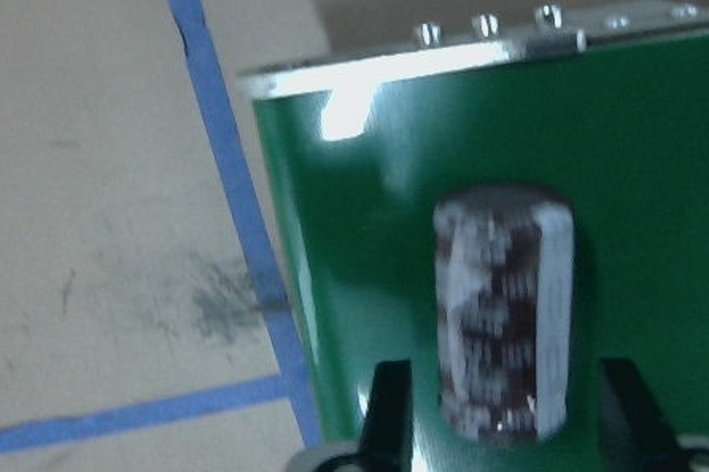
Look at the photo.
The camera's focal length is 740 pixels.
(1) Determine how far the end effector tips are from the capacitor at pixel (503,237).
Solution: around 3.6 centimeters
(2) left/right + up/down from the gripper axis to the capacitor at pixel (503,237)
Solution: 0.1 centimeters to the right, 3.4 centimeters up
